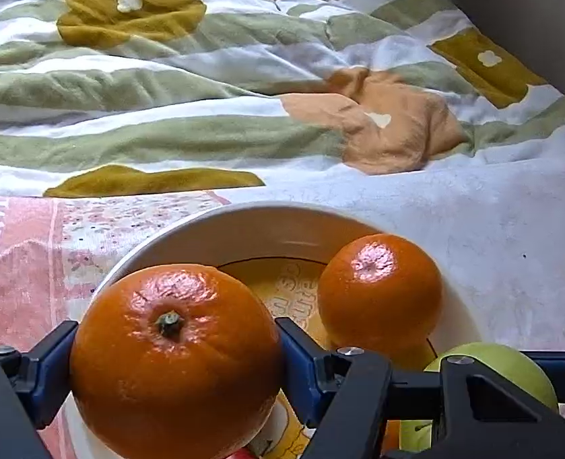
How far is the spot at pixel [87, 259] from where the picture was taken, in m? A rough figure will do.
It's roughly 0.26 m from the lens.
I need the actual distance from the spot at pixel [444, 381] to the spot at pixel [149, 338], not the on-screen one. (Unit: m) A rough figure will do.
They're about 0.07 m apart.
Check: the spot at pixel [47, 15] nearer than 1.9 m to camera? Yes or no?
Yes.
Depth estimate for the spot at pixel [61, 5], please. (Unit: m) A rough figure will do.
The depth is 0.78 m.
